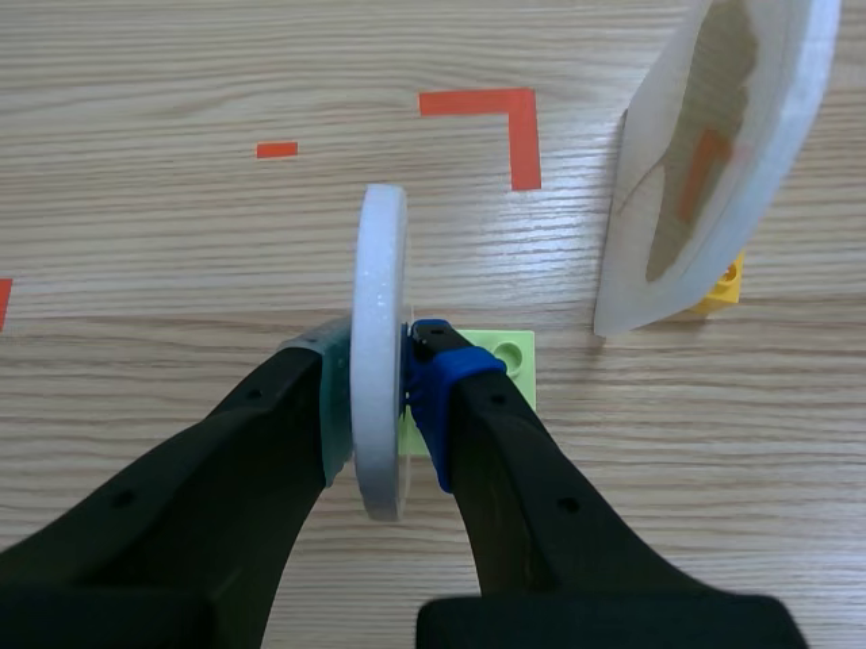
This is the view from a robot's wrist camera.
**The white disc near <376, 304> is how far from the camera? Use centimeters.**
approximately 9 cm

